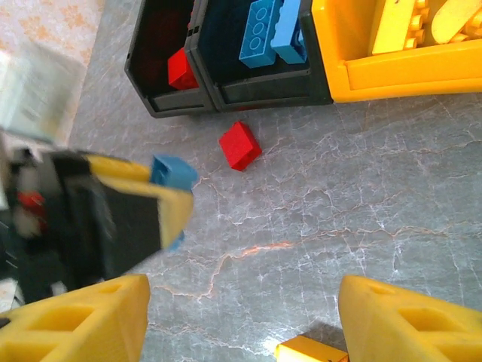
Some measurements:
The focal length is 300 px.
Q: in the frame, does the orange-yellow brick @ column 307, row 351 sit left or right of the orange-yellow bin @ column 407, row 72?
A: left
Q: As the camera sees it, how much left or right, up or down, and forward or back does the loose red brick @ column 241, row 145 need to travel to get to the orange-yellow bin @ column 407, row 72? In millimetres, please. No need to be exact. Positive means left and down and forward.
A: [-102, -33, -110]
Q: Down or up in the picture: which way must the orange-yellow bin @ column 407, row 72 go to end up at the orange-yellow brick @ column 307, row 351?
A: down
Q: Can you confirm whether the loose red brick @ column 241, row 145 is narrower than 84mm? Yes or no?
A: Yes
